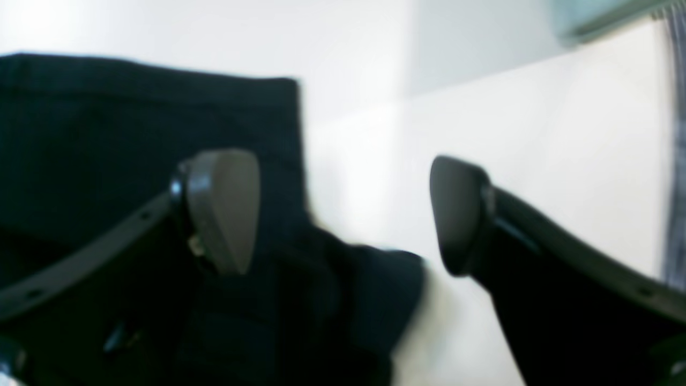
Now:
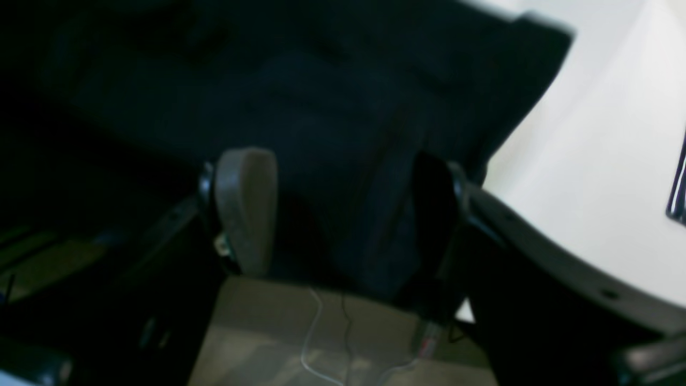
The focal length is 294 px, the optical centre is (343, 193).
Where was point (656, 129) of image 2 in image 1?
[588, 236]
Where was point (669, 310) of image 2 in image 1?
on the gripper
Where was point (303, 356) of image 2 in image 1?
out of view
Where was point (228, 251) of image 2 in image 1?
on the gripper
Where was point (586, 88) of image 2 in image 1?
hidden
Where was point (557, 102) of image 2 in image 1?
hidden
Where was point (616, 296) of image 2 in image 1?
on the gripper
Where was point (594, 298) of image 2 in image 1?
on the gripper
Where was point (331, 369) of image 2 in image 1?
out of view
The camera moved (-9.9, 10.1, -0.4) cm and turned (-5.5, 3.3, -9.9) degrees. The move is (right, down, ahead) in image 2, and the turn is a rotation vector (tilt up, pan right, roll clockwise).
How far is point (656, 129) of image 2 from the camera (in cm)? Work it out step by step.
In image 1: (588, 236)
Lens distortion: small
Corrected for the turn = (588, 236) rotated by (5.5, -3.3, 9.9) degrees = (549, 244)
Parallax in y = 244 - 129 = 115 px
Pixels from centre = 244 - 193 = 51 px
Depth = (focal length × move down - pixels from centre × move ahead) / parallax = (294 × 10.1 - 51 × (-0.4)) / 115 = (2969.4 - (-20.4)) / 115 = 2989.8 / 115 = 26.0 cm
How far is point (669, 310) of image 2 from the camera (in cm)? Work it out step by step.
In image 1: it moves with the camera, so can't triangulate
Depth by eye ≈ 4.8 cm
